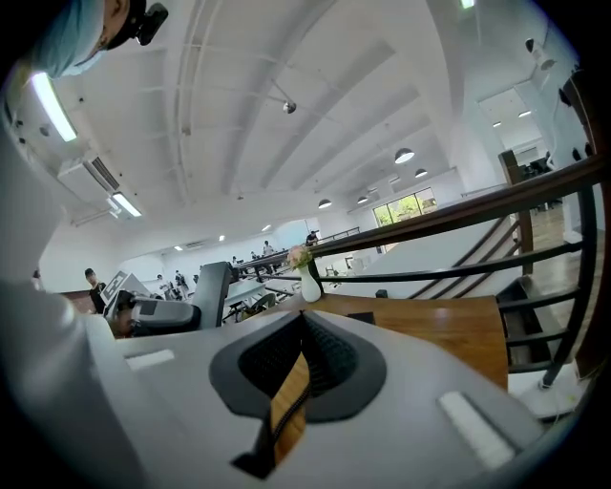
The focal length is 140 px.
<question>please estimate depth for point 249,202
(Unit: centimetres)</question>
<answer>517.0 centimetres</answer>
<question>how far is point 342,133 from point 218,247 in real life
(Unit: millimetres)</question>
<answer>5581 millimetres</answer>
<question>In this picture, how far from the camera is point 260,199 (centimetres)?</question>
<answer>533.5 centimetres</answer>
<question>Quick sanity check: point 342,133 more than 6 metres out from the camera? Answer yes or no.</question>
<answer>no</answer>
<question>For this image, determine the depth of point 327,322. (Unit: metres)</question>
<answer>0.085 metres</answer>
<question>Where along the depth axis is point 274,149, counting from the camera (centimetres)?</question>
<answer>361.2 centimetres</answer>
